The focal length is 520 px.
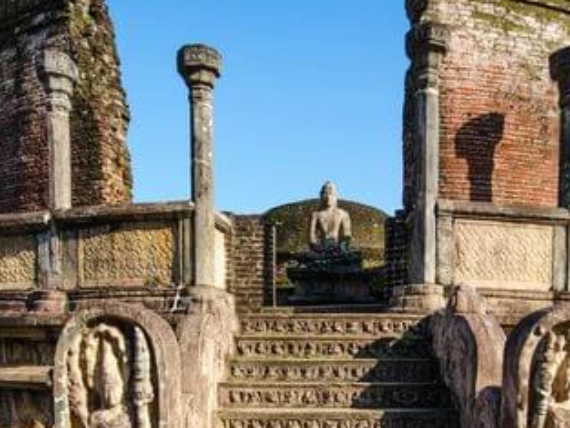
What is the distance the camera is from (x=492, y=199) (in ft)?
27.7

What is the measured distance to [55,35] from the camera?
9731mm

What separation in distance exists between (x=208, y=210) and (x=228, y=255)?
1.42 m

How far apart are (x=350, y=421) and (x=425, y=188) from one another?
2954mm

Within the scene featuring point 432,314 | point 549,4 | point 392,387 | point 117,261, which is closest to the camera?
point 392,387

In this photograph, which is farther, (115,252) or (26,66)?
(26,66)

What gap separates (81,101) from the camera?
969 cm

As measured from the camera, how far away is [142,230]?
5941mm

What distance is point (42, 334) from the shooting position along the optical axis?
5.56m

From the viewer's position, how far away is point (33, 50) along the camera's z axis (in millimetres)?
10014

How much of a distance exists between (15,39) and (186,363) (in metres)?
8.92

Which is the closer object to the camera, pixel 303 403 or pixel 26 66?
pixel 303 403

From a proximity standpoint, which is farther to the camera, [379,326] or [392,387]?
[379,326]

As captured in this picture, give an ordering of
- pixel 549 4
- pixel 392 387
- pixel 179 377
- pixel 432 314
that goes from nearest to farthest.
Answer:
1. pixel 179 377
2. pixel 392 387
3. pixel 432 314
4. pixel 549 4

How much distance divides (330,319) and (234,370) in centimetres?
113

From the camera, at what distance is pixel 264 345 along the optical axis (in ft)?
16.6

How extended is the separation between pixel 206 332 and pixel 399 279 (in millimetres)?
3176

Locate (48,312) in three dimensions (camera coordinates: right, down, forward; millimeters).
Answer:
(-2635, 1134, 5964)

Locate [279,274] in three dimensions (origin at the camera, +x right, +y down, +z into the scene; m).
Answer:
(-0.12, 1.78, 14.82)

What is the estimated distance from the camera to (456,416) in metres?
3.96

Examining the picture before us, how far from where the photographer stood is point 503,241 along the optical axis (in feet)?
19.2

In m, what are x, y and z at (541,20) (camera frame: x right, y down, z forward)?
(4.43, -3.27, 8.95)

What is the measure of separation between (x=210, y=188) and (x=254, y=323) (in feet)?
5.23
